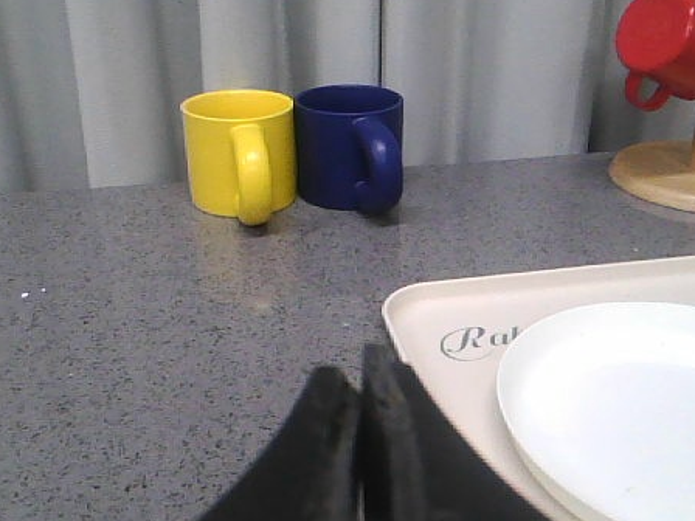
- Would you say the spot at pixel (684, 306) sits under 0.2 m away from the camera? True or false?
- false
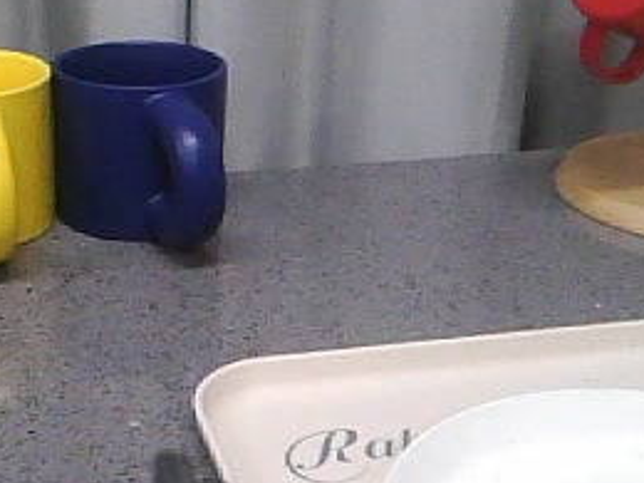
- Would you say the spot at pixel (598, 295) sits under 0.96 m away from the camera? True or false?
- true
